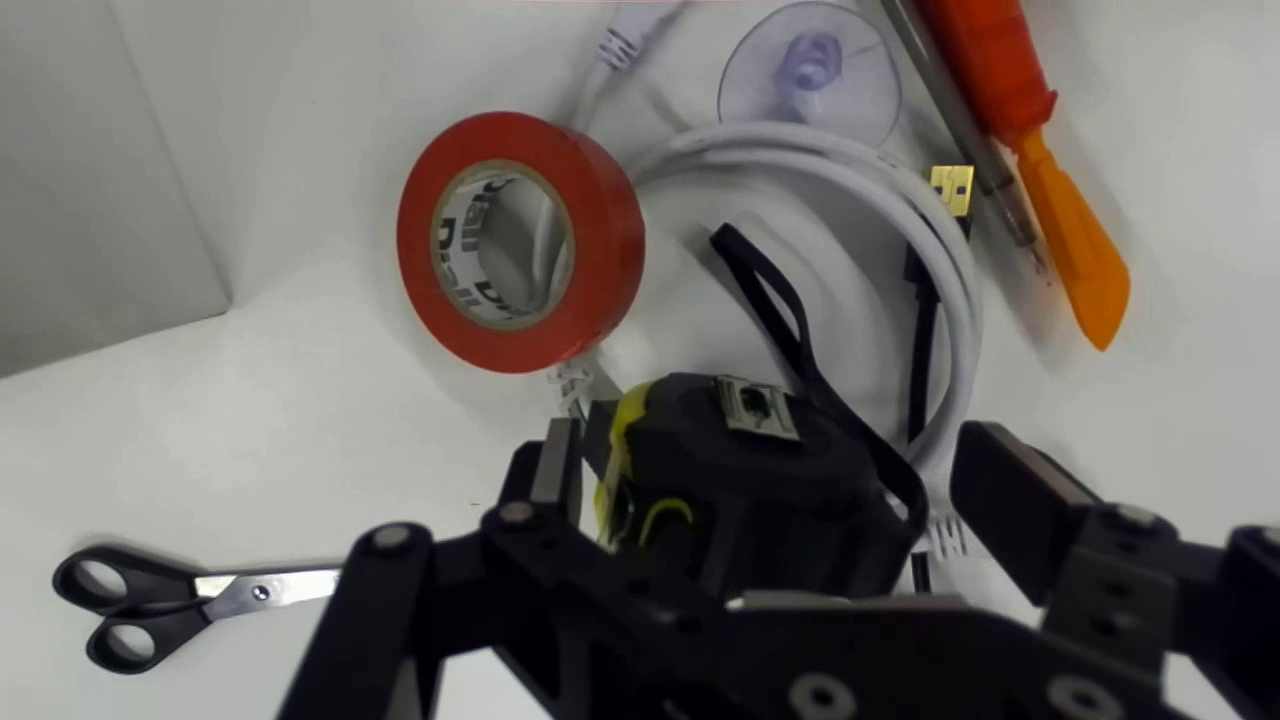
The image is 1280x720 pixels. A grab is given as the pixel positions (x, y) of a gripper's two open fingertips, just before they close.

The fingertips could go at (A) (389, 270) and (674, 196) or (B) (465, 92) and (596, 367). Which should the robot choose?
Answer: A

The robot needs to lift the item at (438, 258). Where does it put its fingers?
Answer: [[520, 86], [549, 375]]

